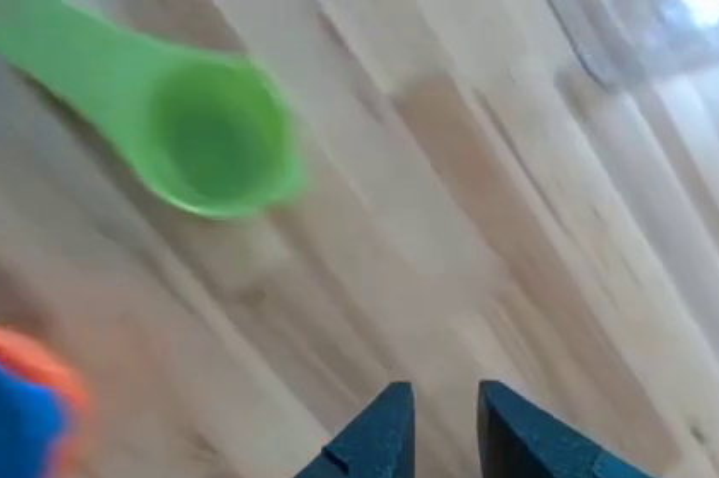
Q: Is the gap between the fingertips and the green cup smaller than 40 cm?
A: Yes
